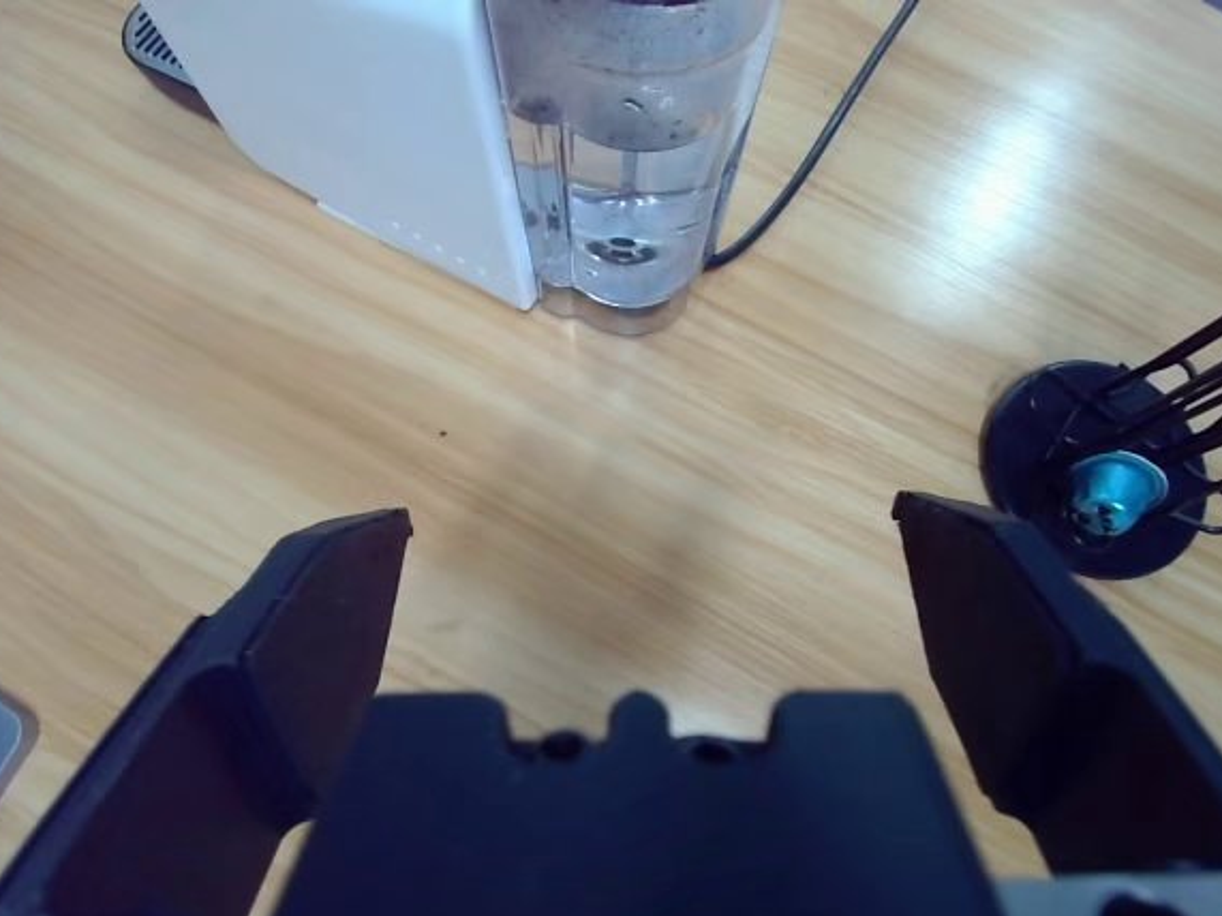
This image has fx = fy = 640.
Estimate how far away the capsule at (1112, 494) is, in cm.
26.2
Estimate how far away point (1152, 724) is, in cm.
6.5
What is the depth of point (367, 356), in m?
0.309
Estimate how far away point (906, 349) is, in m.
0.322
